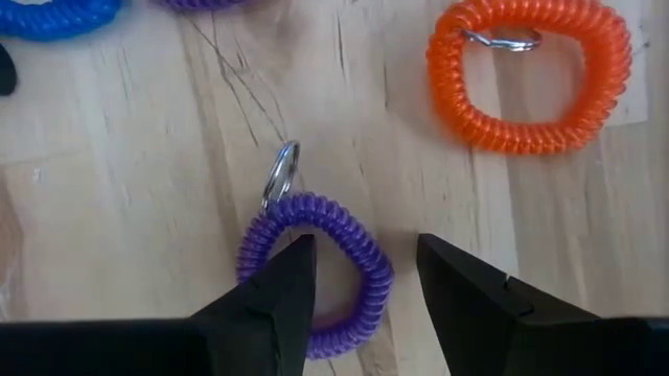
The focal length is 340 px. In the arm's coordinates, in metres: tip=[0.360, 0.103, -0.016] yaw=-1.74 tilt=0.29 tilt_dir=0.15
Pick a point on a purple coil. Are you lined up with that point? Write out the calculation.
Purple coil: pixel (300, 209)
Spot straight below the gripper: (373, 246)
Error right in the picture ≈ -0.022 m
Error up in the picture ≈ 0.014 m
Picture right, in the arm's axes = (cos(yaw), sin(yaw)) = (cos(-1.74), sin(-1.74)) = (-0.168, -0.986)
Picture up, in the arm's axes = (-sin(yaw), cos(yaw)) = (0.986, -0.168)
Move = error right × picture right + error up × picture up = -0.022 × (-0.168, -0.986) + 0.014 × (0.986, -0.168) = (0.018, 0.019) m
Goal = tip + move = (0.360, 0.103) + (0.018, 0.019) = (0.378, 0.122) m
Length of the move = √(0.018² + 0.019²) = 0.026 m
Lined up (within 0.02 m)? 0.026 ≥ 0.02, so no
